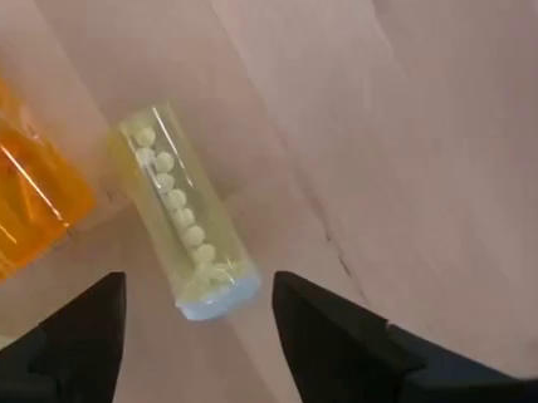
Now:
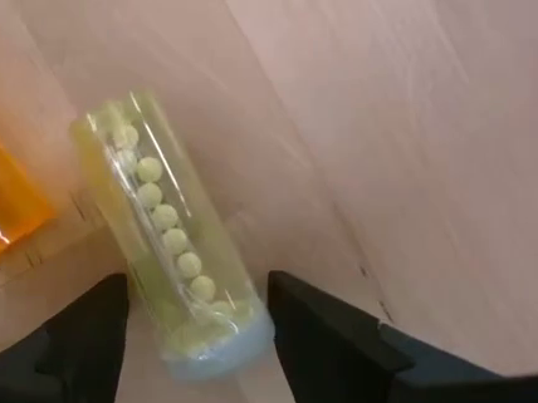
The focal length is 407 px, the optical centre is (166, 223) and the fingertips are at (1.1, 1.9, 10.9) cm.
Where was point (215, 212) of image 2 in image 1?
[215, 194]
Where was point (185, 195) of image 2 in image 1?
[192, 181]
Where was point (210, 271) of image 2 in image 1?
[212, 240]
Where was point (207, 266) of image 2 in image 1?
[209, 236]
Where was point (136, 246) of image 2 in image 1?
[158, 220]
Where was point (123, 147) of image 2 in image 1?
[144, 145]
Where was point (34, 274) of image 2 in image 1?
[74, 244]
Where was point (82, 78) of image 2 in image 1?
[101, 77]
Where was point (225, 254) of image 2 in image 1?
[223, 226]
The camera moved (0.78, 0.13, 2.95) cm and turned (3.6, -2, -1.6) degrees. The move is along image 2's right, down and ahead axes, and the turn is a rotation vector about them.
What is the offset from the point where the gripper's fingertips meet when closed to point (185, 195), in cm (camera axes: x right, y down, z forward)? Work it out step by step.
Same point in image 1: (192, 181)
Lens distortion: small
With the camera's turn undone = (192, 181) rotated by (-3.6, 2, 1.6) degrees = (207, 208)
Disparity in x = 207 - 185 = 22 px
Pixels from centre = 207 - 166 = 41 px
Depth = (focal length · move right - pixels from centre · move ahead) / disparity = (407 · 0.78 - 41 · 2.95) / 22 = (317.46 - 120.95) / 22 = 196.51 / 22 = 8.9 cm
Right of the camera = (x - centre x) · depth / focal length = (185 - 166) · 8.9 / 407 = 0.4 cm
Down from the camera = (y - centre y) · depth / focal length = (195 - 223) · 8.9 / 407 = -0.6 cm
Offset = (right, down, depth) - fingertips = (0.4, -0.6, 8.9) - (1.1, 1.9, 10.9) = (-0.7, -2.5, -2.0) cm
Would the fingertips close on that exact spot? no
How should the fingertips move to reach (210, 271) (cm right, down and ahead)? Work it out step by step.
Same point in image 1: (212, 240)
Lens distortion: small
With the camera's turn undone = (212, 240) rotated by (-3.6, 2, 1.6) degrees = (226, 267)
Disparity in x = 226 - 210 = 16 px
Pixels from centre = 226 - 166 = 60 px
Depth = (focal length · move right - pixels from centre · move ahead) / disparity = (407 · 0.78 - 60 · 2.95) / 16 = (317.46 - 177) / 16 = 140.46 / 16 = 8.8 cm
Right of the camera = (x - centre x) · depth / focal length = (210 - 166) · 8.8 / 407 = 1.0 cm
Down from the camera = (y - centre y) · depth / focal length = (271 - 223) · 8.8 / 407 = 1.0 cm
Offset = (right, down, depth) - fingertips = (1.0, 1.0, 8.8) - (1.1, 1.9, 10.9) = (-0.1, -0.9, -2.1) cm
Would the fingertips close on that exact spot? maybe
